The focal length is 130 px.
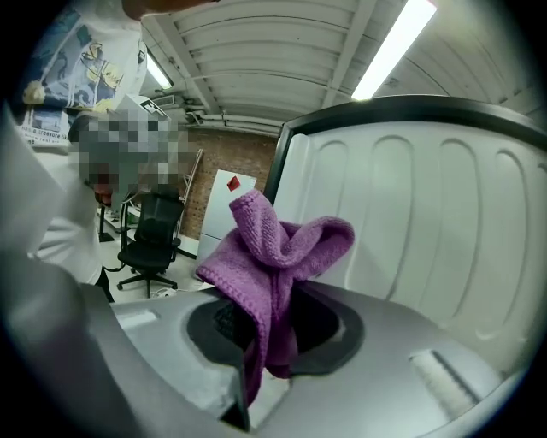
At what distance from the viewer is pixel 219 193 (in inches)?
51.74

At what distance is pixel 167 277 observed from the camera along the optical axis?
111.8 centimetres

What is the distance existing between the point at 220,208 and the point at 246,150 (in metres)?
1.106

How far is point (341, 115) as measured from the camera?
10.8 cm

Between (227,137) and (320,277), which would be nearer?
(320,277)

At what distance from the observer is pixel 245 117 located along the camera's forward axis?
59.62 inches

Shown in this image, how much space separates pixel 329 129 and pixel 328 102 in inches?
63.09

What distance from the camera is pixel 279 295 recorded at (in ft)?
0.293

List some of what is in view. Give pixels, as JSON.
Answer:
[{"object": "cloth", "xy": [276, 247]}]

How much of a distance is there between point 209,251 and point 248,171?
1258 mm

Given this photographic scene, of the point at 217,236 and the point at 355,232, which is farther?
the point at 217,236

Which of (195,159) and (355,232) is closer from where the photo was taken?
(355,232)

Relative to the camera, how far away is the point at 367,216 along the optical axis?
0.310 feet

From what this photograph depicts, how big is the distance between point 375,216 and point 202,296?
13.8cm

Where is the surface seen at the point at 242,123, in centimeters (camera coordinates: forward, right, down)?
(162.7, -52.0, -136.5)

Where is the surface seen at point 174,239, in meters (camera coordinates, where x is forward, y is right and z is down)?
(1.016, -0.971, 0.220)

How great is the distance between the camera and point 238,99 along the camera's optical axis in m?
1.470

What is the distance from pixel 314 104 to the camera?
1331mm
